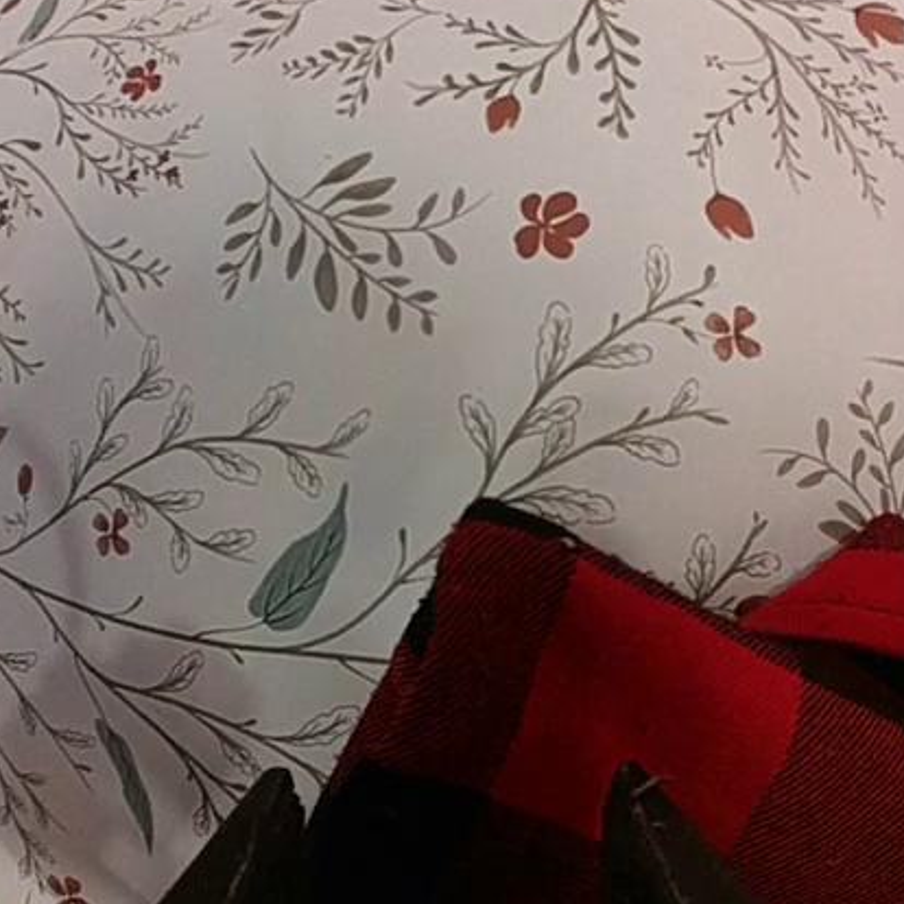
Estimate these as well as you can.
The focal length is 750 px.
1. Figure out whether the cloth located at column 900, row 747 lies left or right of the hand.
right
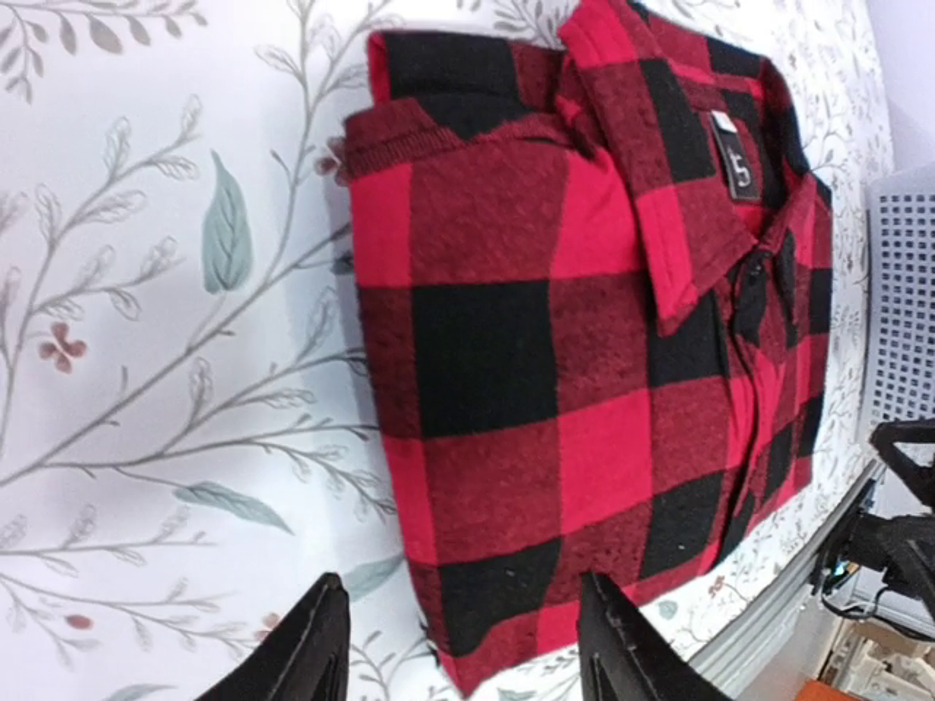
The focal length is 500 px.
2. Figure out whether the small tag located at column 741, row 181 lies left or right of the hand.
right
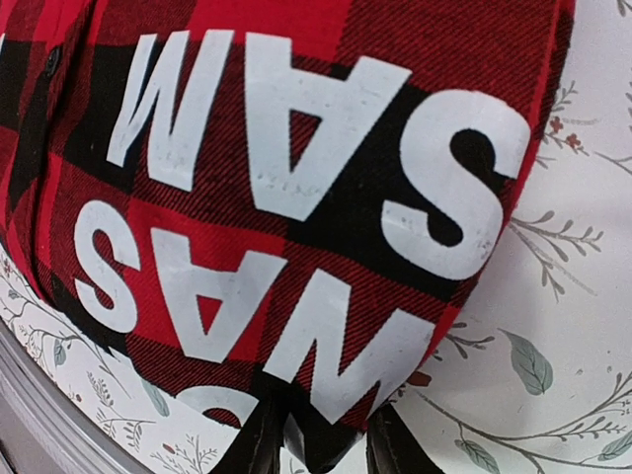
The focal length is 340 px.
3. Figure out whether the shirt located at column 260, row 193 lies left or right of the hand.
left
